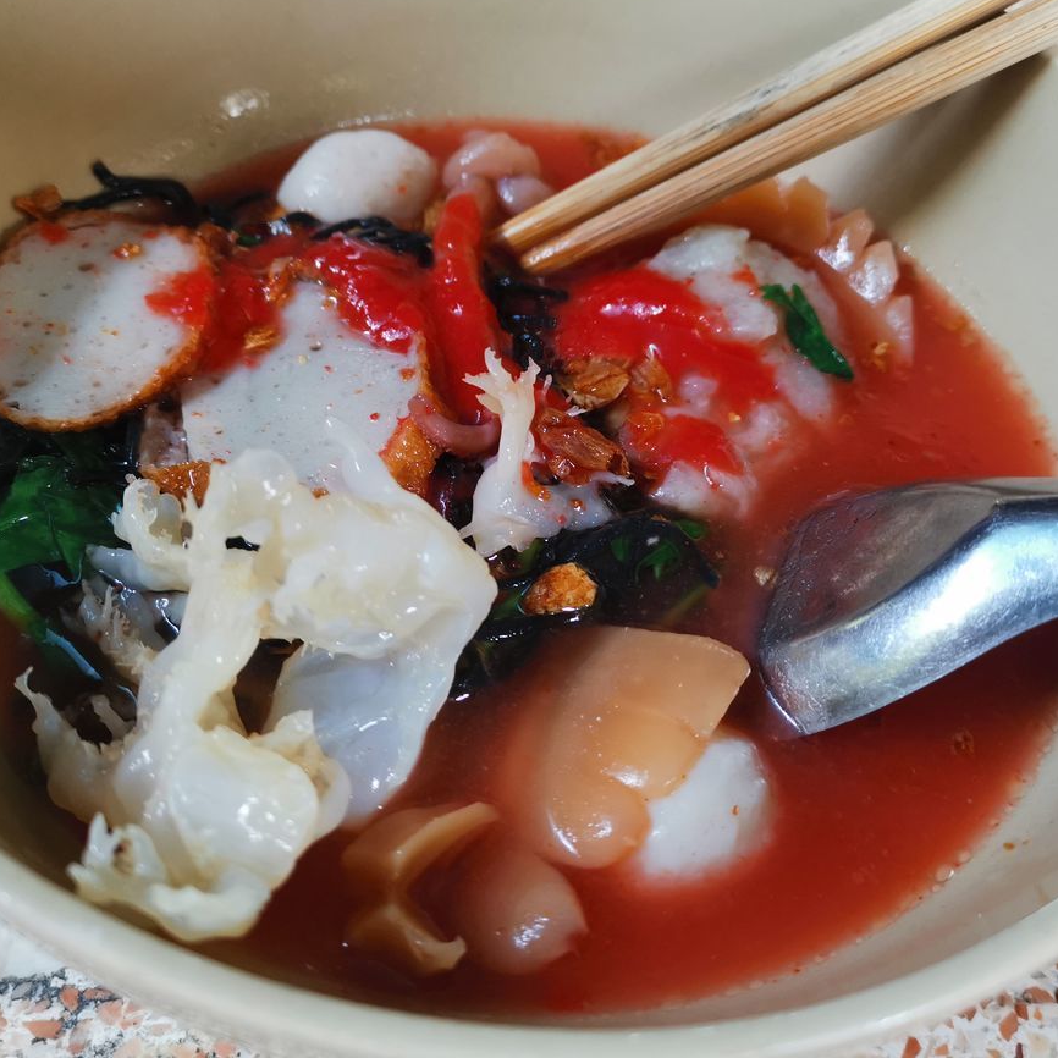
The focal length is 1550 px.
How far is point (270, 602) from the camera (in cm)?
16.3
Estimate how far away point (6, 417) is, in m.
0.194
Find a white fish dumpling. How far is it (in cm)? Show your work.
Location: (361, 178)
Edge pixels: (280, 181), (435, 175)
Apparent size = √((435 − 280)² + (181 − 175)²) = 155 px
Real size ≈ 2.3 cm
Distance = focal length × real size ÷ apparent size = 1550 × 2.3 ÷ 155 = 23.0 cm
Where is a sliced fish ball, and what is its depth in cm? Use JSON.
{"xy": [81, 320], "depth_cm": 20.7}
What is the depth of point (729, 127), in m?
0.208
